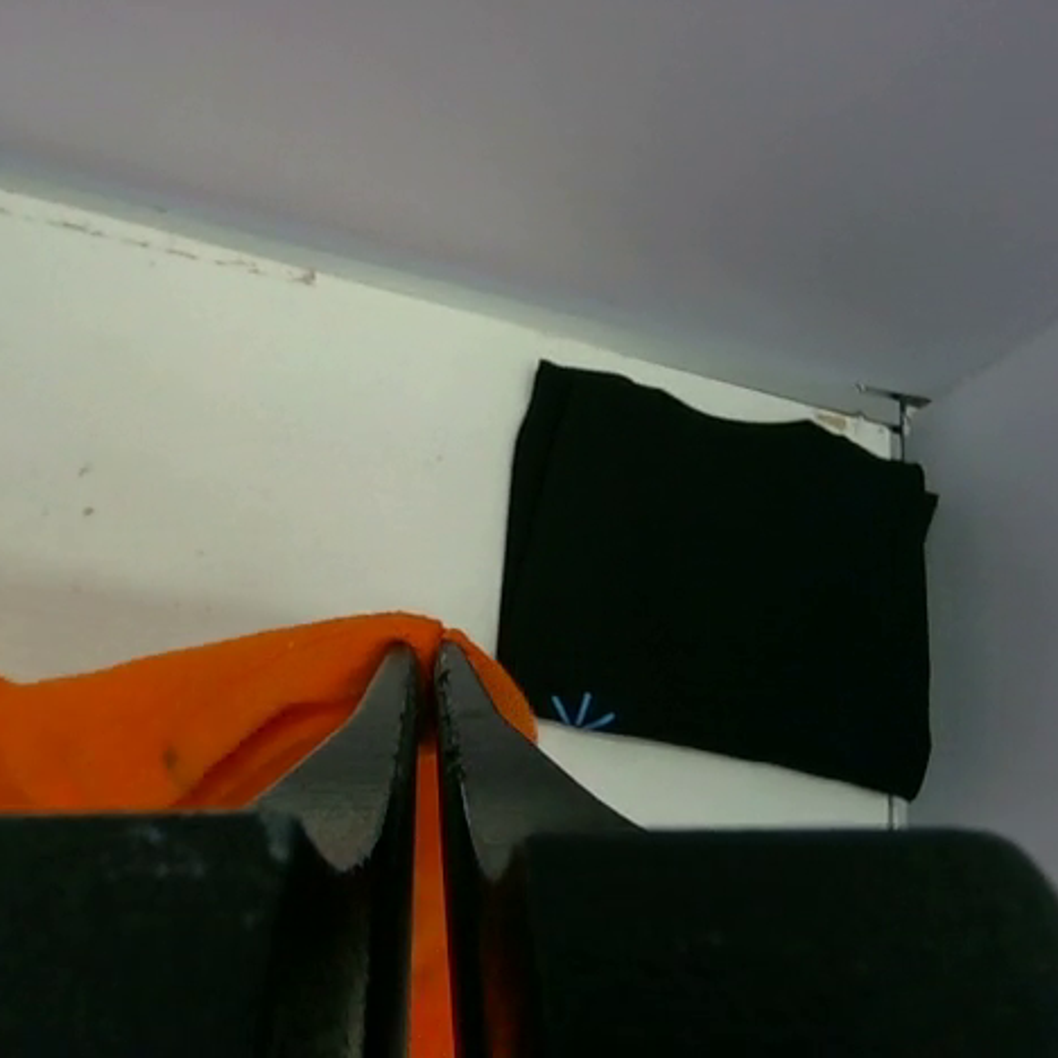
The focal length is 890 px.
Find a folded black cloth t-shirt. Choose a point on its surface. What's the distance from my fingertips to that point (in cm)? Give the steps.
Where the fingertips would meet: at (430, 636), depth ≈ 14.9 cm
Folded black cloth t-shirt: at (715, 584), depth ≈ 57.2 cm
Forward = object depth - fingertip depth = 57.2 - 14.9 = 42.3 cm
Right of the fingertips ≈ 18.0 cm
Down from the fingertips ≈ 1.7 cm
Total distance = √(forward² + right² + down²) = √(42.3² + 18.0² + 1.7²) = 46.0 cm
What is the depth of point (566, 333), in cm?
64.6
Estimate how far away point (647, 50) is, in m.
0.446
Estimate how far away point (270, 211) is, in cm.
60.4
